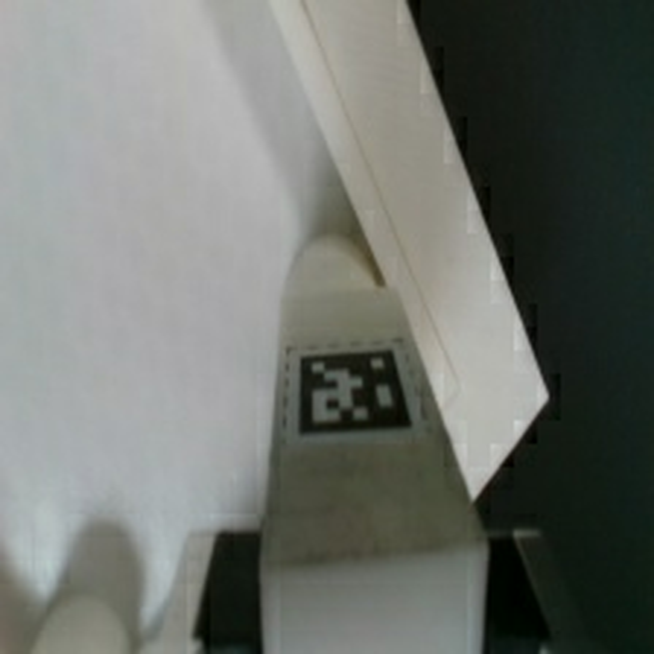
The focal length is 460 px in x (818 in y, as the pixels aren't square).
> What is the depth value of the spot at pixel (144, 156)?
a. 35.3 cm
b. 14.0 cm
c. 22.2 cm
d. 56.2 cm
b. 14.0 cm
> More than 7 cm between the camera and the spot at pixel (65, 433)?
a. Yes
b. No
a. Yes
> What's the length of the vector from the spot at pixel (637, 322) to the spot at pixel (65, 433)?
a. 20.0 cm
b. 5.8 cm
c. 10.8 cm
a. 20.0 cm
